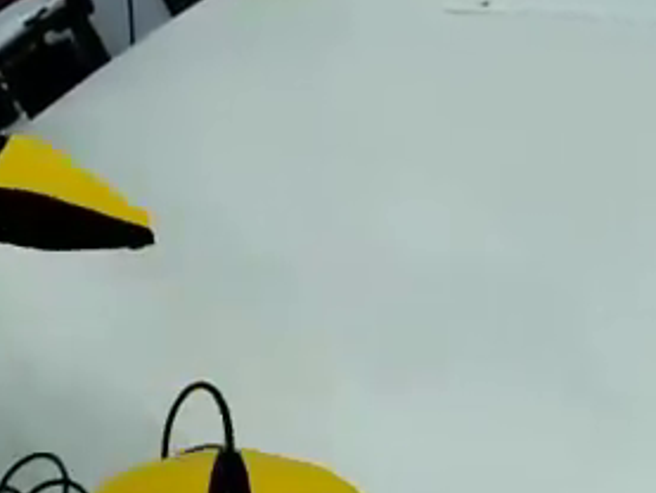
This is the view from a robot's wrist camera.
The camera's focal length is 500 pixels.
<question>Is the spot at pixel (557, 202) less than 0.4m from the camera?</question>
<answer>Yes.</answer>
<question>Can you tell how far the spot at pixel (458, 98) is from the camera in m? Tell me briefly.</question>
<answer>Depth: 0.309m.</answer>
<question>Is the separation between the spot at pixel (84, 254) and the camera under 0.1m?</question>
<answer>No.</answer>
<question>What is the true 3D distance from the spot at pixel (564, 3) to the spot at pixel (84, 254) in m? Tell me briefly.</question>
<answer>Roughly 0.446m in a straight line.</answer>
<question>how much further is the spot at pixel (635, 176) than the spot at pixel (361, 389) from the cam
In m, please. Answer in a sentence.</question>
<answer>The spot at pixel (635, 176) sits 0.036m further back.</answer>
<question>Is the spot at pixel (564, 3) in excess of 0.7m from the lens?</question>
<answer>No.</answer>
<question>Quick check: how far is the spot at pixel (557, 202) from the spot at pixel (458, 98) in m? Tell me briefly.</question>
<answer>approx 0.116m</answer>
